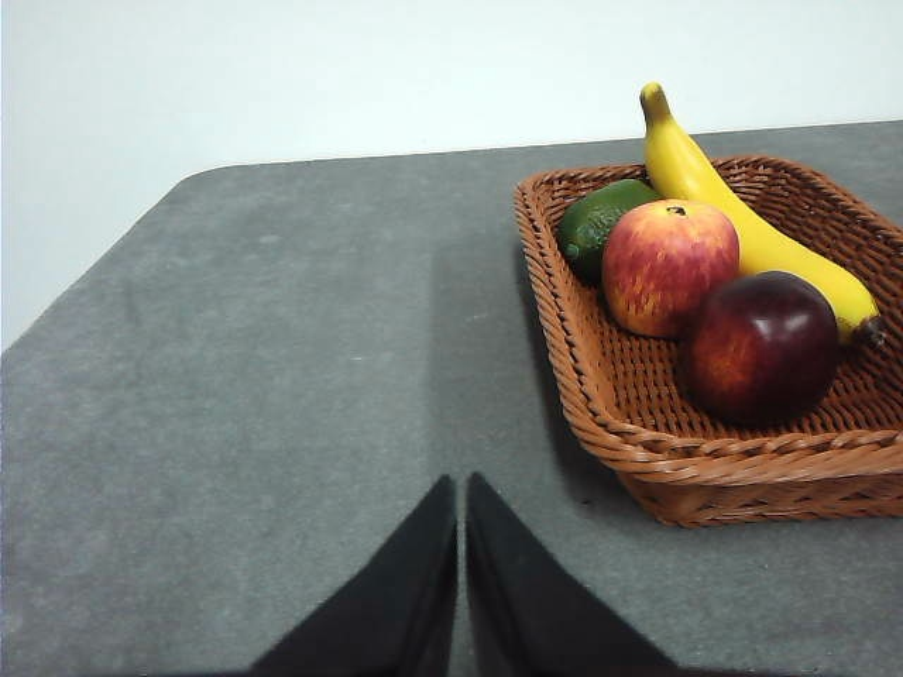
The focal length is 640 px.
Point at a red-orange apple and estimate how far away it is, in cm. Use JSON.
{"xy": [672, 250], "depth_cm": 31.6}
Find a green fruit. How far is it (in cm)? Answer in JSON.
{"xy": [587, 222], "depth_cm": 38.6}
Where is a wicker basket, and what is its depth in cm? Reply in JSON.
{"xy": [697, 471], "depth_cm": 20.5}
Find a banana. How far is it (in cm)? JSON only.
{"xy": [682, 172], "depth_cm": 39.4}
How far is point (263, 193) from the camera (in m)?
0.625
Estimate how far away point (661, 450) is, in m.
0.211
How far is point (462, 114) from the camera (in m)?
0.682
